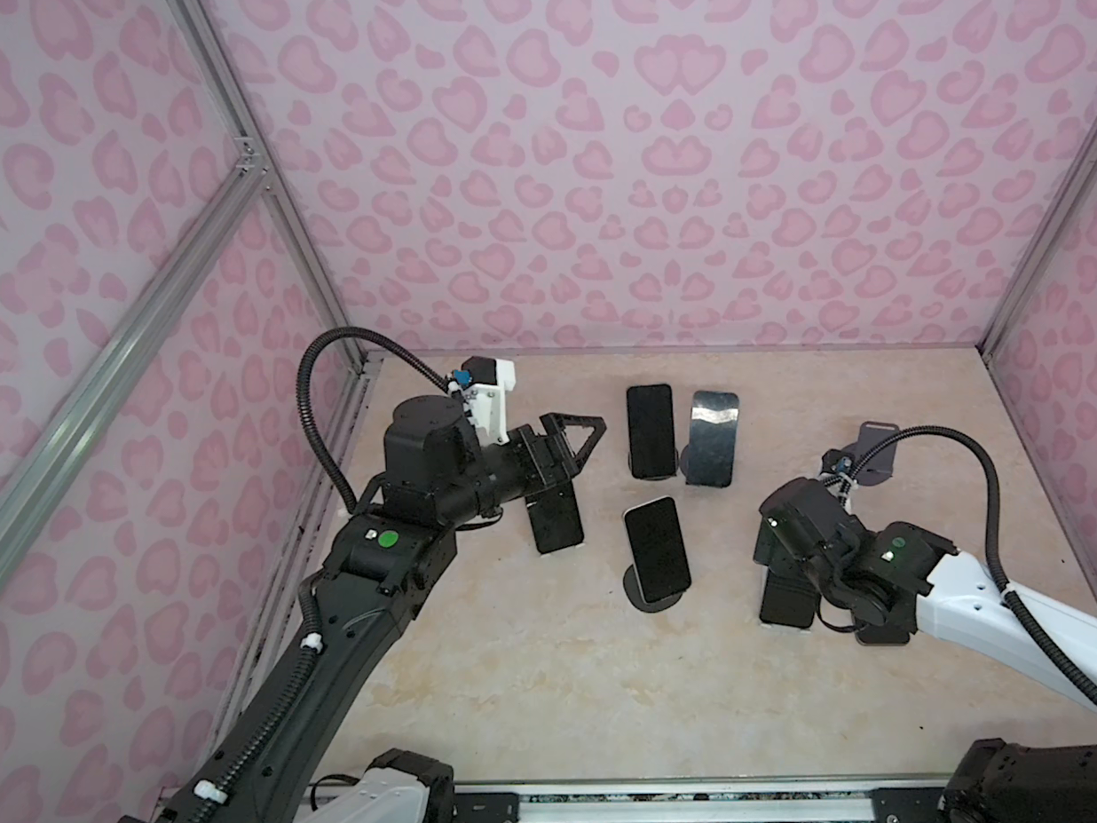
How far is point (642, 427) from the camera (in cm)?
100.2
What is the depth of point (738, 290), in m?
1.167
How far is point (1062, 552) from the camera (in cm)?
98.4
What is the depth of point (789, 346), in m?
1.259
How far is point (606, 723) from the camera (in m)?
0.821
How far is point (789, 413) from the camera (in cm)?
114.6
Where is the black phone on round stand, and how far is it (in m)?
(654, 530), 0.837 m
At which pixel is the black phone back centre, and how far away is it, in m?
(651, 411), 0.995 m
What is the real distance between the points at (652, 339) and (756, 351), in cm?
19.7
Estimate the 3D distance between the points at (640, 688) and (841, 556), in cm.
37.6
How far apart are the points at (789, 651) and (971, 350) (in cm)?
70.8
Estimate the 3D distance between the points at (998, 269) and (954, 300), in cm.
8.6
